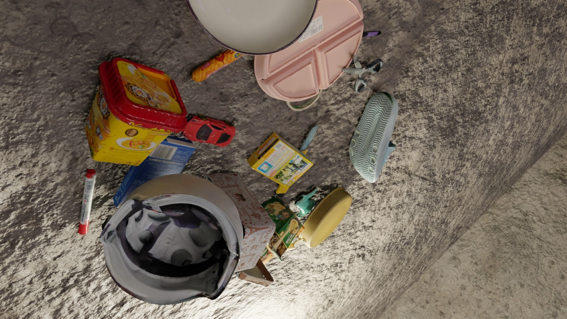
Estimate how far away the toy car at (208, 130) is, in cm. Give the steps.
Edges: (186, 125), (233, 137)
Real size across the view ≈ 8.8 cm
Size in the image = √((233 − 186)² + (137 − 125)²) = 49 px
Focal length ≈ 410 px
Depth = focal length × real size / size in the image = 410 × 8.8 / 49 = 73.6 cm
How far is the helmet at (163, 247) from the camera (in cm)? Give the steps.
Edges: (99, 237), (243, 237)
Real size across the view ≈ 25.2 cm
Size in the image = 243 − 99 = 144 px
Depth = focal length × real size / size in the image = 410 × 25.2 / 144 = 71.8 cm
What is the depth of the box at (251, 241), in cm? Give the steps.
Edges: (230, 171), (266, 286)
Real size across the view ≈ 25.7 cm
Size in the image = √((266 − 230)² + (286 − 171)²) = 121 px
Depth = focal length × real size / size in the image = 410 × 25.7 / 121 = 87.1 cm
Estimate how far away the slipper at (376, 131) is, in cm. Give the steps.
Edges: (393, 96), (359, 175)
Real size across the view ≈ 21.2 cm
Size in the image = √((393 − 359)² + (175 − 96)²) = 86 px
Depth = focal length × real size / size in the image = 410 × 21.2 / 86 = 101.1 cm
